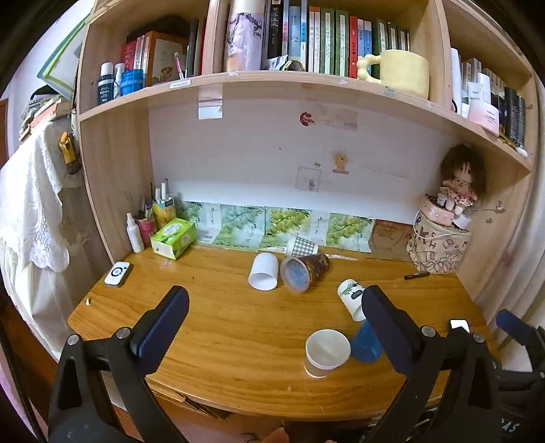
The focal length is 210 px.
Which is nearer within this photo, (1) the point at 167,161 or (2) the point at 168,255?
(2) the point at 168,255

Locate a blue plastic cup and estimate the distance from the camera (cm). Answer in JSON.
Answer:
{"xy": [365, 344], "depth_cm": 30.6}

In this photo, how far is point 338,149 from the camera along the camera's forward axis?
544 mm

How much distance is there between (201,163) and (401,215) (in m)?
0.68

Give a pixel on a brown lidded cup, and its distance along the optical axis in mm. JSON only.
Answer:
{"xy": [304, 270], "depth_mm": 488}

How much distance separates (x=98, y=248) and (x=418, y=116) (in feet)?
3.47

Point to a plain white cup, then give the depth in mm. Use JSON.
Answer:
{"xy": [263, 272], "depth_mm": 462}

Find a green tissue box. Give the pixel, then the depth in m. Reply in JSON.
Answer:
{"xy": [173, 238], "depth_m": 0.548}

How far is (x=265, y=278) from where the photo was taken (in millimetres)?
483

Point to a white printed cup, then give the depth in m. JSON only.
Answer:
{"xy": [353, 298], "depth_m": 0.399}

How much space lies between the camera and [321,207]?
0.64 metres

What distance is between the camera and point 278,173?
1.988 feet

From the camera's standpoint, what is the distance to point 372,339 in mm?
315

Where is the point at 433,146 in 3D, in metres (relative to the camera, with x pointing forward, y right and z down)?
(0.474, 0.500, -0.253)

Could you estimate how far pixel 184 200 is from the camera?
2.261 feet

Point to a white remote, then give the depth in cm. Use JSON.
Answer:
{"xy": [117, 273], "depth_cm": 45.5}

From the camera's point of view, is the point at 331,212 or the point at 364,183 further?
the point at 331,212

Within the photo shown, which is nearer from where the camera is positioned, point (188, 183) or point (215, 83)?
point (215, 83)

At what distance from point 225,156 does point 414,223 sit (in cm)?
65.6

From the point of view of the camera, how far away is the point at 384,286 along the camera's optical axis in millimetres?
497

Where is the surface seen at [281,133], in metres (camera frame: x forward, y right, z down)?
(0.546, 0.024, -0.265)

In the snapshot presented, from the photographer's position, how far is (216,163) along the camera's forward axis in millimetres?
613

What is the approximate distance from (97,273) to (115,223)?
204 millimetres
